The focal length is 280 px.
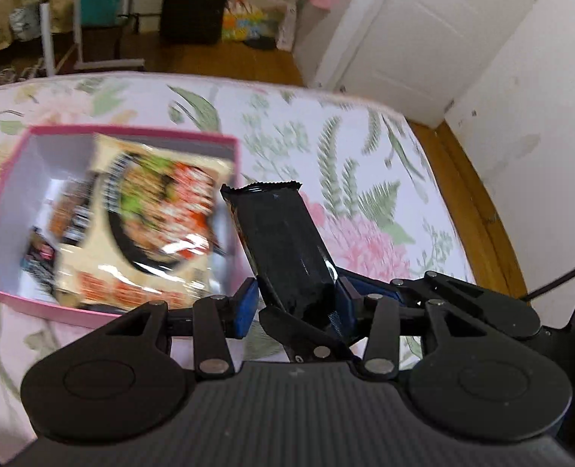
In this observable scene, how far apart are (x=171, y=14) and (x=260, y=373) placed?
1698mm

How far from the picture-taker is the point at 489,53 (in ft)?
3.80

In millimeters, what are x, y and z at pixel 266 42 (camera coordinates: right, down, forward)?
(-145, -1279, 1578)

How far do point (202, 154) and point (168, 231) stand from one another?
12.8 centimetres

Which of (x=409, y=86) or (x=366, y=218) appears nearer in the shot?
(x=366, y=218)

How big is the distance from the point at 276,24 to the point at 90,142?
1.81 meters

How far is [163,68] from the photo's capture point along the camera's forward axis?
1155 millimetres

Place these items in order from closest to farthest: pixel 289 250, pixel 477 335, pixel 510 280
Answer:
pixel 477 335, pixel 289 250, pixel 510 280

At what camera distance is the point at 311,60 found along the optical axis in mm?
1396

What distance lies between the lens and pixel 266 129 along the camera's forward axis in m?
0.48

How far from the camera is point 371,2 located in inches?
38.75

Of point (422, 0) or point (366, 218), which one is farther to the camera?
point (422, 0)

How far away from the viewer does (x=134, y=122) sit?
40.1cm

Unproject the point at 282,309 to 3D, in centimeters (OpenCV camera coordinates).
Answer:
(-0.3, 4.1, 14.7)

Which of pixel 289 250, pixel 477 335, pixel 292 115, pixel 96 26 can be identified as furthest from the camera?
pixel 96 26

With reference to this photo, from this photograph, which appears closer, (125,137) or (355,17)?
(125,137)

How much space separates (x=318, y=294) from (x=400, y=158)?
1.706ft

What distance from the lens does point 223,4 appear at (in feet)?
3.78

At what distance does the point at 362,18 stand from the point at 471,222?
1.28 metres

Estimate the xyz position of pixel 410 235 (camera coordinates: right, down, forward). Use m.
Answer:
(0.220, 0.006, 0.473)

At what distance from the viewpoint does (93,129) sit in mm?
261

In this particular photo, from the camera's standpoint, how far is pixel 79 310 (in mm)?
176

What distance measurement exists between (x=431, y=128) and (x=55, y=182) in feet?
7.07
